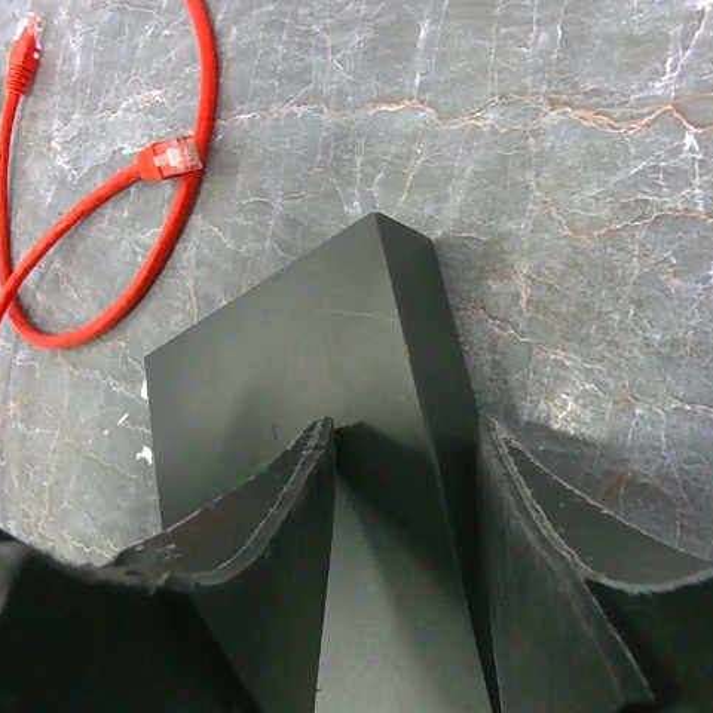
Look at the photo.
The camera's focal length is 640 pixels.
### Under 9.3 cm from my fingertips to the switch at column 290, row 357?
yes

